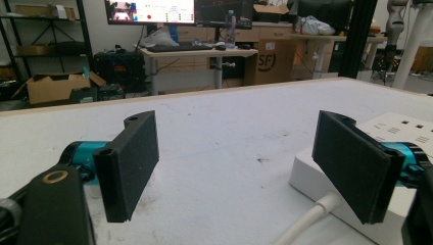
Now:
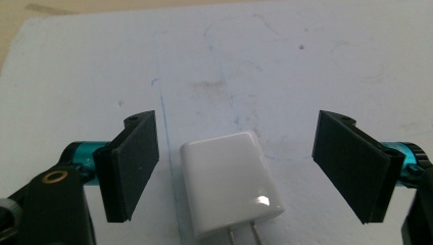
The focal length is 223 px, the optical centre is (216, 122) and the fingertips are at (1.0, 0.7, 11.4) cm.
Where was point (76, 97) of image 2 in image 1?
[18, 151]
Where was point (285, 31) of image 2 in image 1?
[180, 109]
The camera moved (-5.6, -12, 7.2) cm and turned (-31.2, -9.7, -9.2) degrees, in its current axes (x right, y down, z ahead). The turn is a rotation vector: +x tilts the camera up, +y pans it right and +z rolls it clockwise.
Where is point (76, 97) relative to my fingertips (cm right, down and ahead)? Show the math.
In image 1: (18, 151)
Lens distortion: small
With the camera's turn undone = (18, 151) rotated by (31.2, 9.7, 9.2) degrees = (67, -2)
Parallax in y = -2 − 97 = -99 px
Pixels from centre = -2 − 122 = -124 px
Depth = (focal length × move down − pixels from centre × move ahead) / parallax = (223 × (-12) − (-124) × 7.2) / (-99) = (-2676 − (-892.8)) / (-99) = -1783.2 / (-99) = 18.0 cm
Right of the camera ≈ -11.5 cm
Down from the camera ≈ -2.1 cm
From the fingertips = (right, down, depth) − fingertips = (-11.5, -2.1, 18.0) − (1.0, 0.7, 11.4) = (-12.5, -2.8, 6.6) cm
Between the fingers? no
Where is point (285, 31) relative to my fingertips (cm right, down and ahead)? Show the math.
In image 1: (180, 109)
Lens distortion: small
With the camera's turn undone = (180, 109) rotated by (31.2, 9.7, 9.2) degrees = (230, -34)
Parallax in y = -34 − 31 = -65 px
Pixels from centre = -34 − 122 = -156 px
Depth = (focal length × move down − pixels from centre × move ahead) / parallax = (223 × (-12) − (-156) × 7.2) / (-65) = (-2676 − (-1123.2)) / (-65) = -1552.8 / (-65) = 23.9 cm
Right of the camera = (x − centre x) × depth / focal length = (285 − 216) × 23.9 / 223 = 7.4 cm
Down from the camera = (y − centre y) × depth / focal length = (31 − 122) × 23.9 / 223 = -9.8 cm
From the fingertips = (right, down, depth) − fingertips = (7.4, -9.8, 23.9) − (1.0, 0.7, 11.4) = (6.4, -10.5, 12.5) cm
Between the fingers? no
